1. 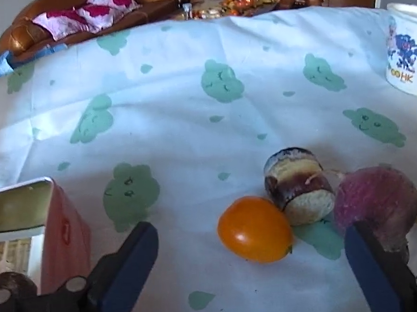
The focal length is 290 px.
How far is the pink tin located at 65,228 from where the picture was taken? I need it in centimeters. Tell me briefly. Around 13.4 cm.
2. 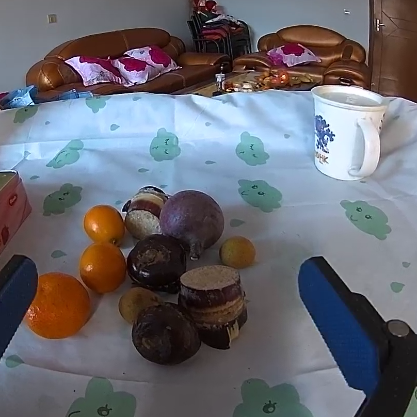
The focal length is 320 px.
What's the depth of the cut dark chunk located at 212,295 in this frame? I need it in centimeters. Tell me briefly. Close to 17.0 cm.
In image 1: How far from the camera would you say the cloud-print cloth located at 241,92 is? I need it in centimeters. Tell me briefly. Maybe 30.2 cm.
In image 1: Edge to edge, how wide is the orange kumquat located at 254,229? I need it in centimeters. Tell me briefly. 4.0 cm, roughly.
